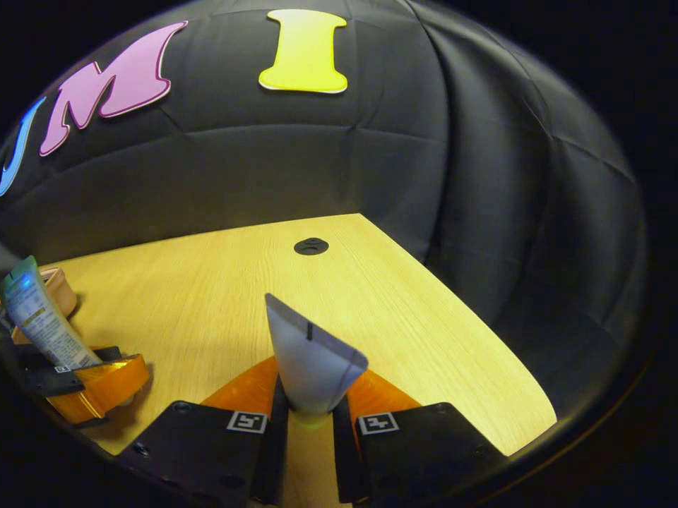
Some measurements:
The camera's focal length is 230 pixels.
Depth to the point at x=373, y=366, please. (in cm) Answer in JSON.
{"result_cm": 15.8}
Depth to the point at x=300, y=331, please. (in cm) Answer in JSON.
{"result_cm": 7.4}
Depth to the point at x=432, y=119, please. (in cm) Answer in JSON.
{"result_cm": 42.0}
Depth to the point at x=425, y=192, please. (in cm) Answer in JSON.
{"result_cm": 52.4}
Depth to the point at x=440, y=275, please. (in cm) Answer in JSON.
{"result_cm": 61.2}
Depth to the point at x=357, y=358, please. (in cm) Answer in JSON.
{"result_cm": 6.8}
